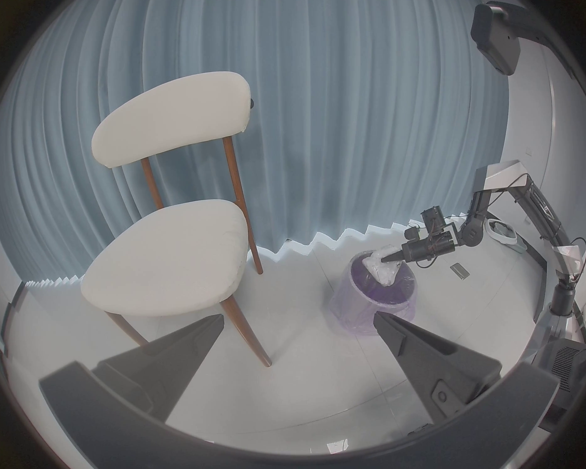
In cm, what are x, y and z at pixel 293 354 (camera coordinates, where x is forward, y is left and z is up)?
(51.6, 0.1, -44.5)

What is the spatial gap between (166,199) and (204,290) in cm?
55.8

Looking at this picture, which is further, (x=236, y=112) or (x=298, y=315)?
(x=298, y=315)

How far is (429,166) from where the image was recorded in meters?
0.786

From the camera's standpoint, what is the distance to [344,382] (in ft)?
1.339

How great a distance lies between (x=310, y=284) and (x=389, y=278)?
0.404 m

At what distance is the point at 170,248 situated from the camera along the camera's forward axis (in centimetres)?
28.1

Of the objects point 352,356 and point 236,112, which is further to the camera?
point 352,356

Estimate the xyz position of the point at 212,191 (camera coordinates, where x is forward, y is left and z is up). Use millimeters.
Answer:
(614, 329, 178)

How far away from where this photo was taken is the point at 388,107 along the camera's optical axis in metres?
0.565

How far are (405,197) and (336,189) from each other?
50.3 cm

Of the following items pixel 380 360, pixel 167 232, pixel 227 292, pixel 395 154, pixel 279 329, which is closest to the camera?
pixel 227 292

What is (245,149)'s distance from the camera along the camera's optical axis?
596 mm

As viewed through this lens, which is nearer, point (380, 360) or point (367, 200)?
point (380, 360)

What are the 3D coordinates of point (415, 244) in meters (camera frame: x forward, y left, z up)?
(0.391, -0.346, -0.029)

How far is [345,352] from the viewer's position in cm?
49.7

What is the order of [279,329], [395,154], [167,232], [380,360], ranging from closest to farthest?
[167,232], [380,360], [279,329], [395,154]

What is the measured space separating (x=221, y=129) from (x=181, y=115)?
0.133 metres

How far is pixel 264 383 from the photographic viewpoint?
0.432 m

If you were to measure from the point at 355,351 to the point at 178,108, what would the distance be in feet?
3.157

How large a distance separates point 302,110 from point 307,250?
719mm

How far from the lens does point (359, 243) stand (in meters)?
0.995

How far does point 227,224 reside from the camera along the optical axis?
0.329 meters
